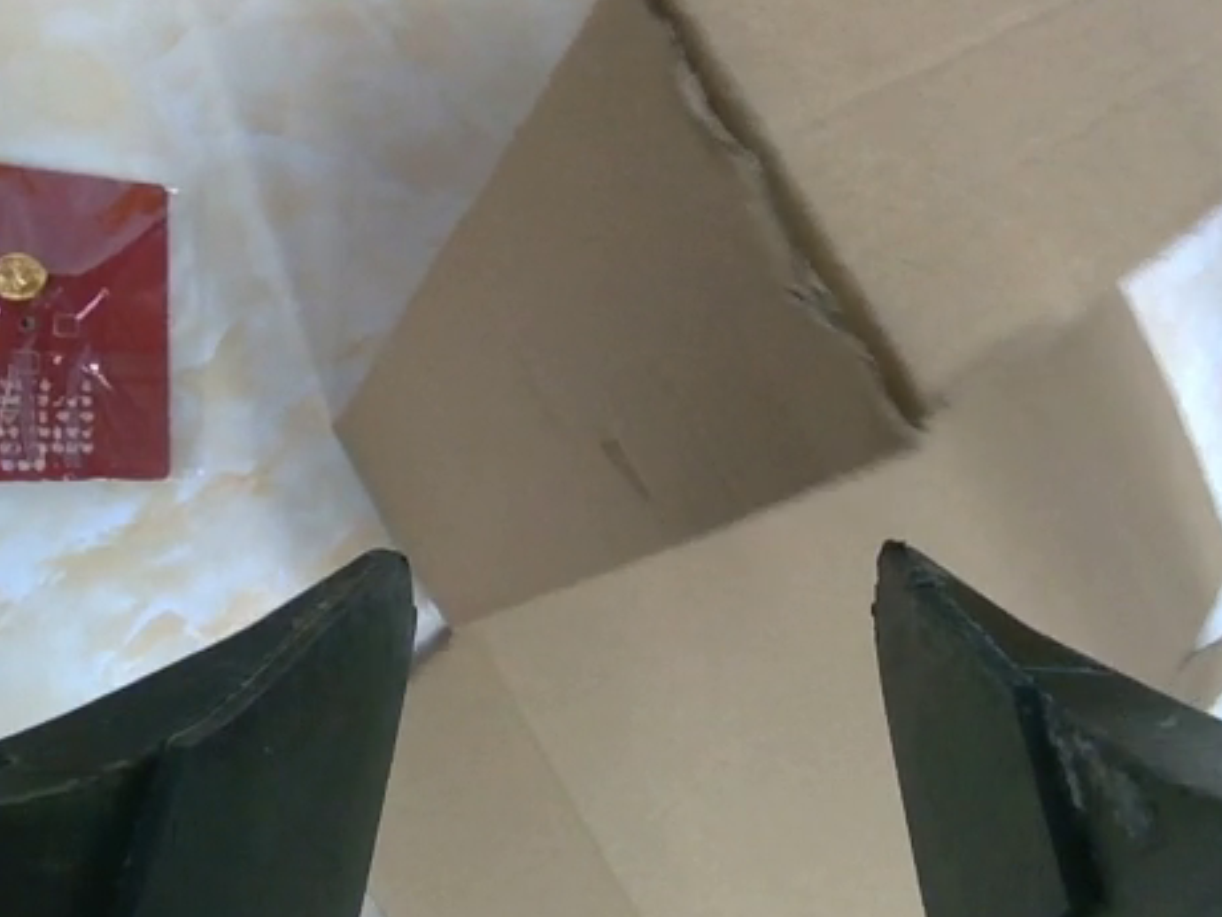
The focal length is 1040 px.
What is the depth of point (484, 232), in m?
0.155
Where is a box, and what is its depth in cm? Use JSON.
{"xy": [769, 312], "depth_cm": 11.5}
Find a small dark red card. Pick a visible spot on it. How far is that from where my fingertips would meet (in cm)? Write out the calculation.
Where the fingertips would meet: pixel (639, 574), depth: about 14.9 cm
Small dark red card: pixel (14, 365), depth: about 22.4 cm
Ahead = object depth - fingertip depth = 22.4 - 14.9 = 7.5 cm
Right of the fingertips: about -13.5 cm
Down from the fingertips: about -3.5 cm
Straight-line distance = sqrt(ahead^2 + right^2 + down^2) = sqrt(7.5^2 + (-13.5)^2 + (-3.5)^2) = 15.8 cm
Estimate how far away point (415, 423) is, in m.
0.216
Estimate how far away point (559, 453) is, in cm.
17.0
